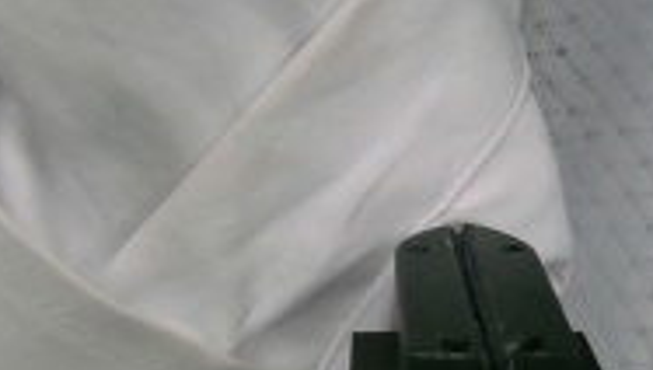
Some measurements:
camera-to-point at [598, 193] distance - 13.4 cm.
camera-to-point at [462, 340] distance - 8.2 cm.
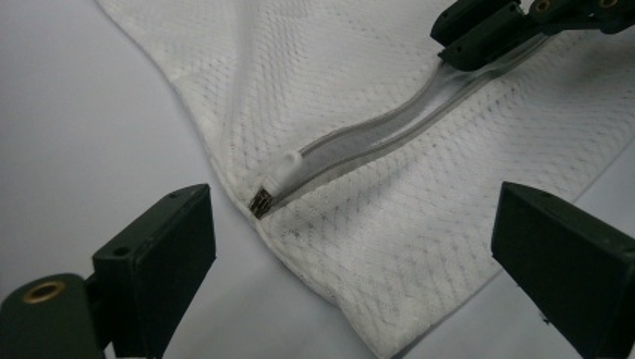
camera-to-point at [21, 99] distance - 19.3 cm.
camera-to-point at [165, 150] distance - 16.4 cm.
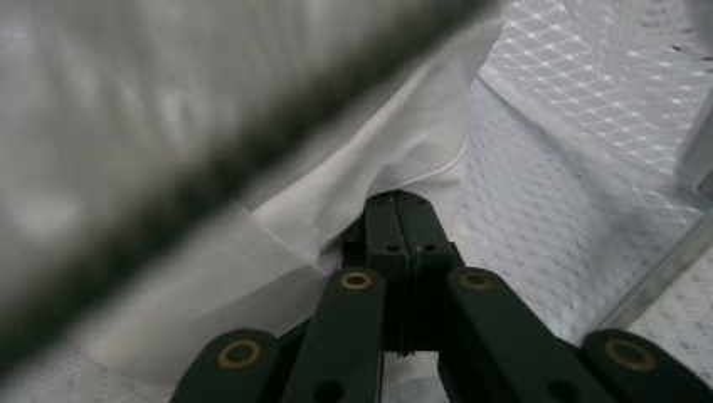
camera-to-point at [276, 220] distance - 9.6 cm.
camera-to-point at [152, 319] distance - 9.3 cm.
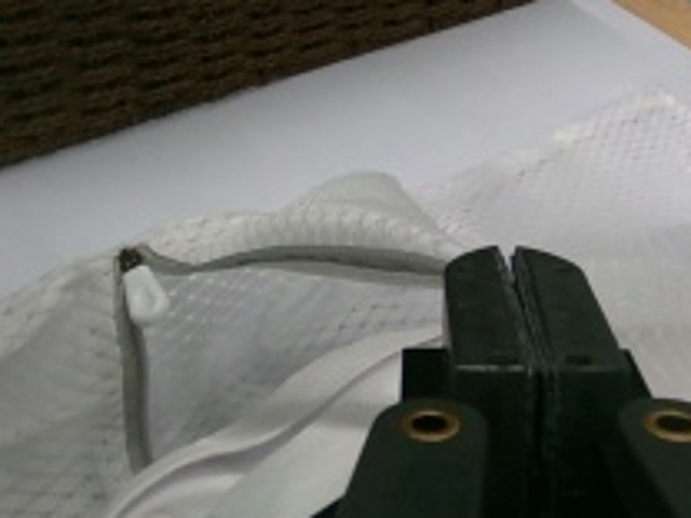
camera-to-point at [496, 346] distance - 8.3 cm.
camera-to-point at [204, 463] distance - 18.9 cm.
